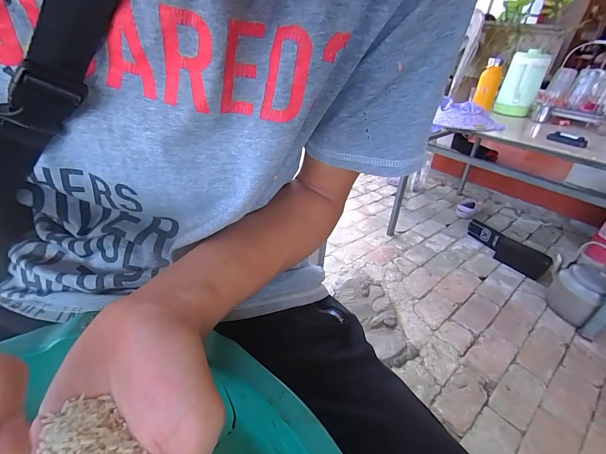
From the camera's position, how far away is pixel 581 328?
39.91 inches

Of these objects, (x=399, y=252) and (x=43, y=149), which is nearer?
(x=43, y=149)

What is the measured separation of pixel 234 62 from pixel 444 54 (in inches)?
6.03

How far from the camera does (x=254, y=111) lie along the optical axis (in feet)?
0.661

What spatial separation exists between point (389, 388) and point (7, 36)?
1.237 feet

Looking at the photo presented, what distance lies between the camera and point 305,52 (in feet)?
0.586

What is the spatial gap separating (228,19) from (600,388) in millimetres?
1264

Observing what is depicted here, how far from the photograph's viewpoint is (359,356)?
31.1cm

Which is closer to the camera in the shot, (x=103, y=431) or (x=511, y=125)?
(x=103, y=431)

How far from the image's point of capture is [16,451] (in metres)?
0.106

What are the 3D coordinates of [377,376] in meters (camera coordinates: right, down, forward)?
(0.073, 0.147, 0.299)

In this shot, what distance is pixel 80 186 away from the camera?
240 millimetres

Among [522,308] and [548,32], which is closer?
[522,308]

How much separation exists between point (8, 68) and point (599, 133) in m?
1.813

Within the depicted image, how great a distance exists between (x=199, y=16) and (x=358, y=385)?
11.65 inches

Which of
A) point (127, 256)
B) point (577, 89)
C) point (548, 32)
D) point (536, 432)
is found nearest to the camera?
point (127, 256)

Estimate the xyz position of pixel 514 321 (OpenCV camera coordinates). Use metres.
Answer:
(0.736, 0.331, 1.065)

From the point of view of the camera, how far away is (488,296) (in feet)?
3.844

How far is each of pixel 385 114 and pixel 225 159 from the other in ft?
0.448

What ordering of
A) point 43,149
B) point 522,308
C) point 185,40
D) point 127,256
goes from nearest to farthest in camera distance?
point 185,40 < point 43,149 < point 127,256 < point 522,308

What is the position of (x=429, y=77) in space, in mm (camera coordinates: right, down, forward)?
(96, -114, 233)

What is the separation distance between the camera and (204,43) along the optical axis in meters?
0.172

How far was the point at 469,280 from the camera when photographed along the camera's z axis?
48.95 inches
